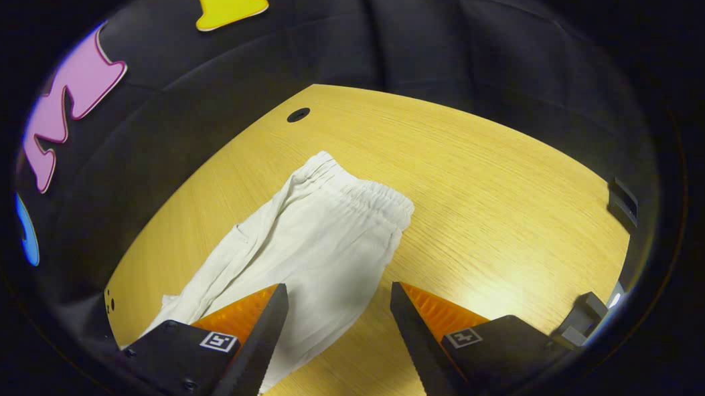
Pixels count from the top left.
Relative to the camera, the gathered elastic waist seen at (363, 193) sits at a depth of 22.6cm.
The depth at the spot at (454, 287) is 14.0cm.
Looking through the camera, the spot at (491, 299) is about 12.4cm away.
The distance between the lens and the spot at (272, 227) is 23.6cm.
The spot at (262, 319) has a depth from the camera of 9.0cm.
